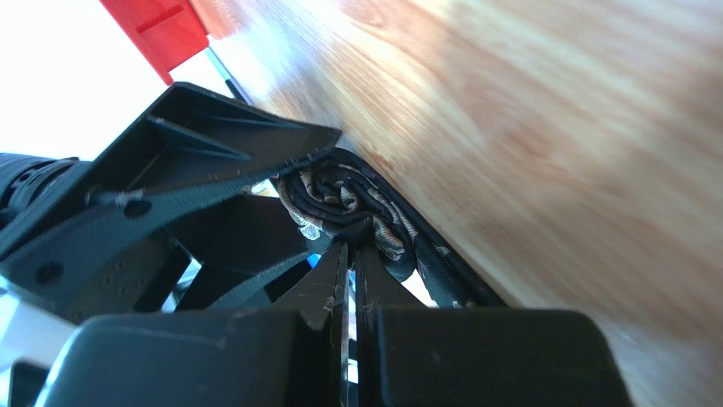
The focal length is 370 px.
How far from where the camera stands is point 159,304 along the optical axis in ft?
0.60

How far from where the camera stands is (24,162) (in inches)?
7.70

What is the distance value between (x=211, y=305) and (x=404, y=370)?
6.87 inches

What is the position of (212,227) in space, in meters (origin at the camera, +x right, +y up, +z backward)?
(-0.082, -0.014, -0.206)

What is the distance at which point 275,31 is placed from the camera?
0.16 m

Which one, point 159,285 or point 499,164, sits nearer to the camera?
point 499,164

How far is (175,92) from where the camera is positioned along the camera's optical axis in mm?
166

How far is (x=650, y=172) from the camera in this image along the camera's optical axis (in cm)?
4.1

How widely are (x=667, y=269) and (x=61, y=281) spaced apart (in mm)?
164

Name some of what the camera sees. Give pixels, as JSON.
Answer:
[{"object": "tie", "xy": [347, 204]}]

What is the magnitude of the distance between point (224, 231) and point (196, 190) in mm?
75

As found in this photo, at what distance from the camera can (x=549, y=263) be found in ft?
0.24

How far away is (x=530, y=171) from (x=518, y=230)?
0.02m

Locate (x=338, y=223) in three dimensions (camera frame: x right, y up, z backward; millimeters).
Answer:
(-7, -8, -143)

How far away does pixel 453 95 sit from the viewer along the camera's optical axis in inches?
2.65

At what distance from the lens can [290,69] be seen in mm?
173

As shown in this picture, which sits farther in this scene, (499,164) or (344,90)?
(344,90)

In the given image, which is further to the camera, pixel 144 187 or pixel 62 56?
pixel 62 56
